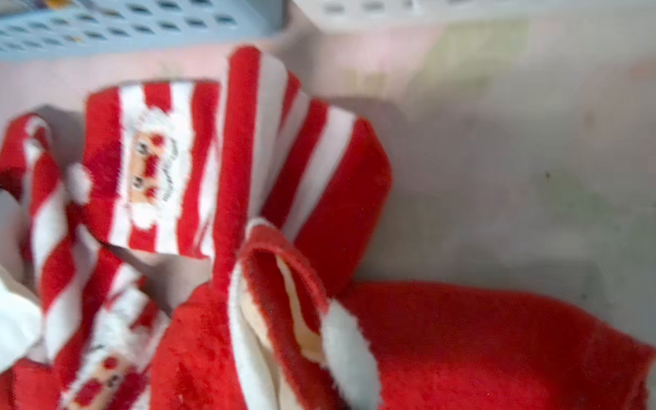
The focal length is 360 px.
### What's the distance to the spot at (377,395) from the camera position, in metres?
The z-distance from the camera to the spot at (377,395) is 0.084 m.

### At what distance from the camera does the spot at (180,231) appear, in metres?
The spot at (180,231) lies at roughly 0.181 m from the camera.

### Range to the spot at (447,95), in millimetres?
The depth of the spot at (447,95) is 146 mm.

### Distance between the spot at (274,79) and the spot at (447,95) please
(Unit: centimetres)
The spot at (274,79) and the spot at (447,95) sit about 7.0 cm from each other.

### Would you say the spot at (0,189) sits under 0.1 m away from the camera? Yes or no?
No.

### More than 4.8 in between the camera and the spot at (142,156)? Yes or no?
Yes.

